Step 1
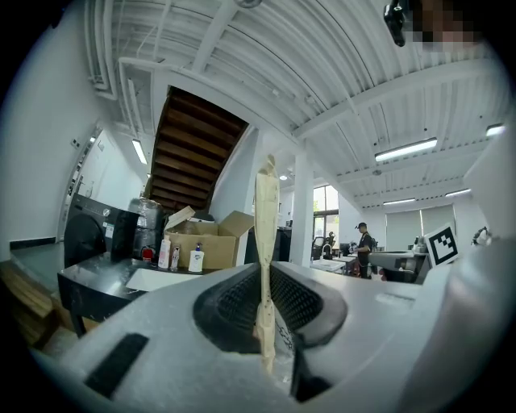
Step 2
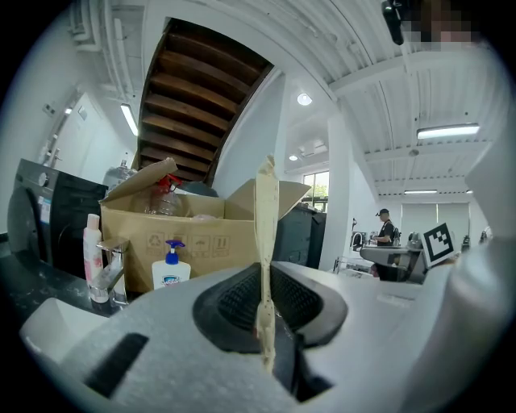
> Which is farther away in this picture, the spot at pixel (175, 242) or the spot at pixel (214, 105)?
the spot at pixel (214, 105)
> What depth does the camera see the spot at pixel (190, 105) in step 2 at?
roughly 1.16 meters
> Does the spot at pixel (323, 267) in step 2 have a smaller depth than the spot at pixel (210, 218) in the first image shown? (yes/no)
yes
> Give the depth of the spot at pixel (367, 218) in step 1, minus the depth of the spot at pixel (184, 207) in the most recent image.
3.83 meters
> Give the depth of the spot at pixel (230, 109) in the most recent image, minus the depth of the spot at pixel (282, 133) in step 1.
-0.38 meters
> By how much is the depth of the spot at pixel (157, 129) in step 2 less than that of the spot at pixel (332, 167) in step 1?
1.40 meters
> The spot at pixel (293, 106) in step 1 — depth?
roughly 1.41 meters
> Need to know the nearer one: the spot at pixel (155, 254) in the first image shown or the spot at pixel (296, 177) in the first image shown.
the spot at pixel (155, 254) in the first image shown
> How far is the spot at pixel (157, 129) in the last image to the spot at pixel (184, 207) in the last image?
roughly 1.54 meters
